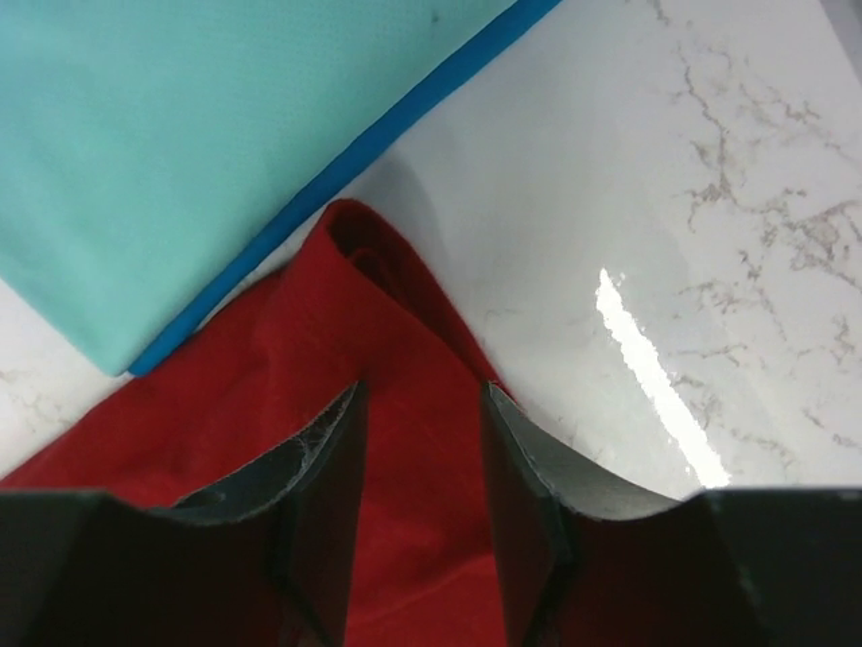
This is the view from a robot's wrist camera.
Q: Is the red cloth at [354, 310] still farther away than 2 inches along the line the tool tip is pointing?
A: No
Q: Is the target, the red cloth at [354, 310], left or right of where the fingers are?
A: left
